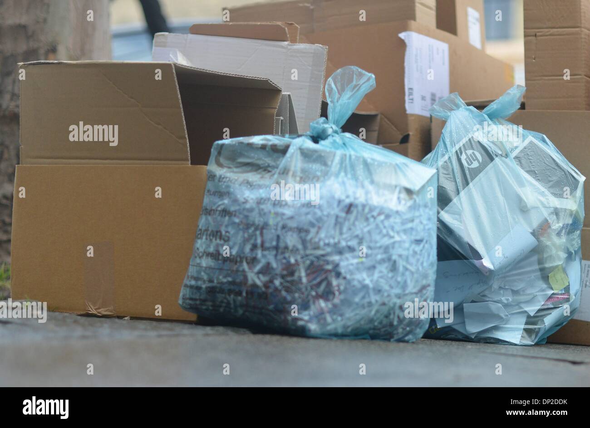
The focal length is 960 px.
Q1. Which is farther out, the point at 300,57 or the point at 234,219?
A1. the point at 300,57

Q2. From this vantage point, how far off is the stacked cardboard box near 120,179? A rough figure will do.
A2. 1.8m

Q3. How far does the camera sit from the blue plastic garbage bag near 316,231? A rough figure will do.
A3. 1.6m

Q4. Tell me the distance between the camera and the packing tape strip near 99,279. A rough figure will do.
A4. 1.9m

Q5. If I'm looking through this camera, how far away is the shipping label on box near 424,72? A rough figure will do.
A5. 2.5m

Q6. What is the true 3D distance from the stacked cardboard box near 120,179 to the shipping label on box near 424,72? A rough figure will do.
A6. 1.0m

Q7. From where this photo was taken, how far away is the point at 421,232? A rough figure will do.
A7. 1.7m

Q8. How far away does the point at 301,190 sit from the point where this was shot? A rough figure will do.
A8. 1.7m

